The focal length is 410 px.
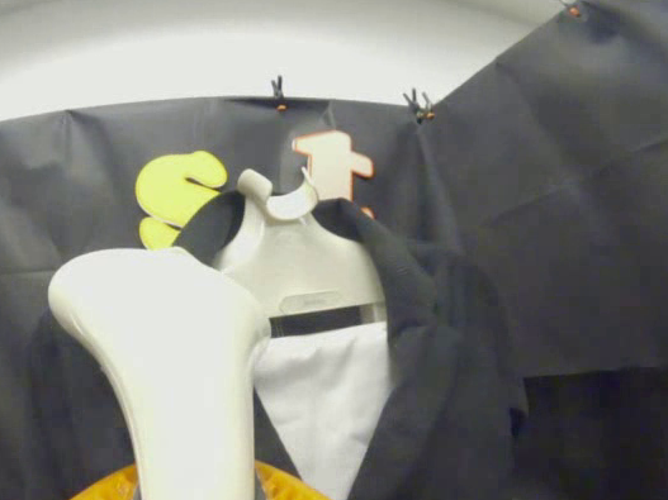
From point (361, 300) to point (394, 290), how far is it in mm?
26

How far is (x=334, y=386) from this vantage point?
0.25 meters

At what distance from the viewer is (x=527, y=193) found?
77.3cm

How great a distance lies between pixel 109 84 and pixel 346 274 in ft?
2.71

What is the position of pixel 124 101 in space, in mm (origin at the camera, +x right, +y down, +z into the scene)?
(-425, -396, 763)

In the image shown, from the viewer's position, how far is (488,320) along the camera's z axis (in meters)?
0.32

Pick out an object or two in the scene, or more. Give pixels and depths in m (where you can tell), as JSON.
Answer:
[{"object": "black jacket", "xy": [441, 398], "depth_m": 0.250}, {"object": "white garment steamer", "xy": [183, 437]}, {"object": "black cloth wall", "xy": [650, 220]}, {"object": "white hanger", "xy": [288, 260]}]

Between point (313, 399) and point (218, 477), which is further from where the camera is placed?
point (313, 399)

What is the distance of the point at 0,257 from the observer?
0.55 metres

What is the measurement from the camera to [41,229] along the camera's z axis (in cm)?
60.2

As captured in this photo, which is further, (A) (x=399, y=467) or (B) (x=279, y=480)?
(A) (x=399, y=467)

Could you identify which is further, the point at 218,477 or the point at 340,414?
the point at 340,414

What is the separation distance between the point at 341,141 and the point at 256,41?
415mm

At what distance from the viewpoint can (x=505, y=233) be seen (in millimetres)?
855

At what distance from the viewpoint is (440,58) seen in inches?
48.44

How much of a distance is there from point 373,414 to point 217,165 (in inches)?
26.26

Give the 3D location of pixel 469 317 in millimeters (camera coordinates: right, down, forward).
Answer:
(110, 55, 307)

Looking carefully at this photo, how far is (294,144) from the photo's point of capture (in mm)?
892
